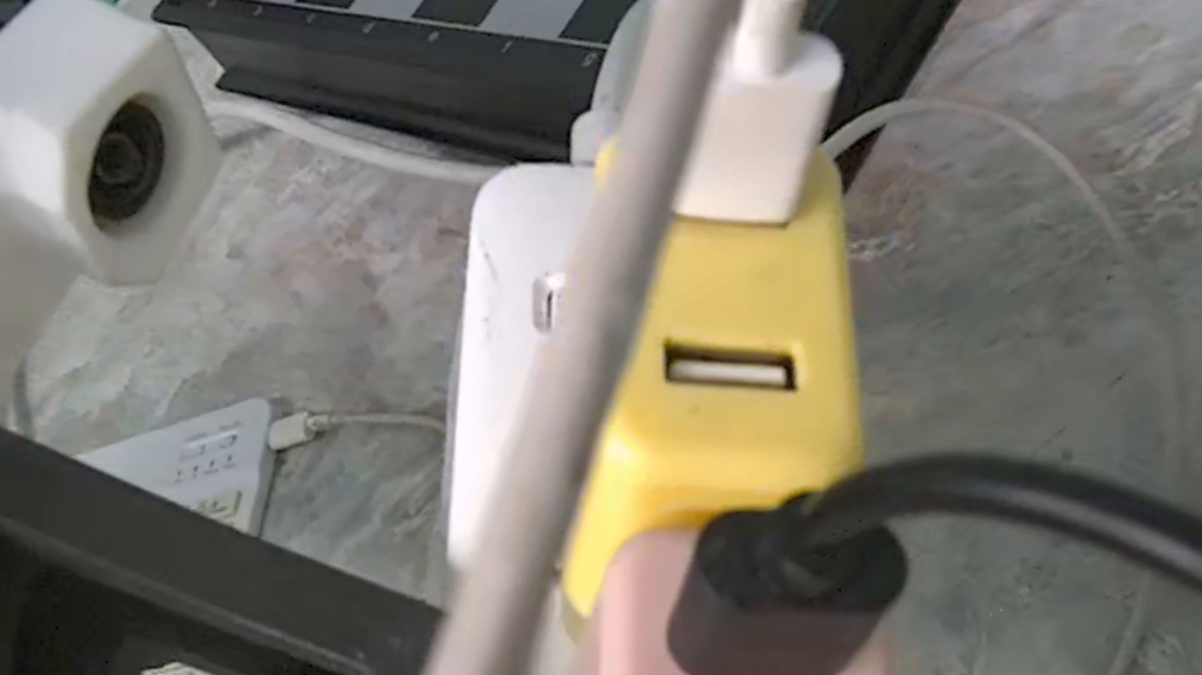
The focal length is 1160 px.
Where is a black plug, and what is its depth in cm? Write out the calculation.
Position in the image: (776, 613)
Opposite edges: (689, 564), (873, 630)
Span in the image = sqrt((873 - 689)^2 + (630 - 564)^2) = 195 px
Real span ≈ 1.4 cm
Distance from the camera = focal length * real span / span in the image = 1160 * 1.4 / 195 = 8.3 cm
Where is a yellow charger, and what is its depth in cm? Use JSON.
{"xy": [741, 382], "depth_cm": 9.6}
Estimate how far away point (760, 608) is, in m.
0.083
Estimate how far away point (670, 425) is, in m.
0.091
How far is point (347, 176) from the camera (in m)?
0.462
